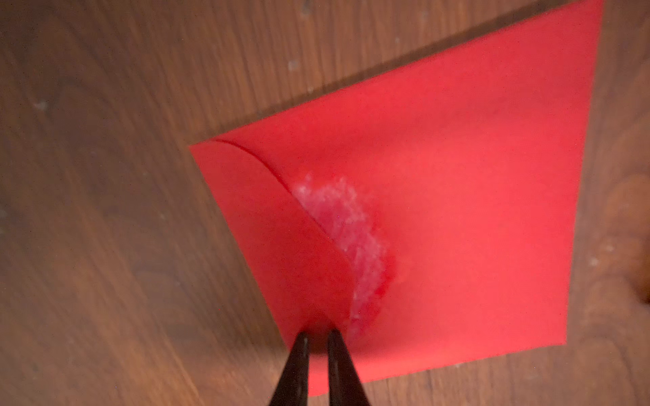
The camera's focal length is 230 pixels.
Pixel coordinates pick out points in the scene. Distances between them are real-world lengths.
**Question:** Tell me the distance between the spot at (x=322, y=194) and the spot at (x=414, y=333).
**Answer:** About 6.5 centimetres, straight-line.

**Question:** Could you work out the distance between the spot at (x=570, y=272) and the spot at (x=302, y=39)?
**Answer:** The distance is about 11.9 centimetres.

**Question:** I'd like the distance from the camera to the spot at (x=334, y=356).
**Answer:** About 7.6 centimetres.

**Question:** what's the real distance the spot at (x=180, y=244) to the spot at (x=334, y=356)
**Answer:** That's roughly 6.6 centimetres.

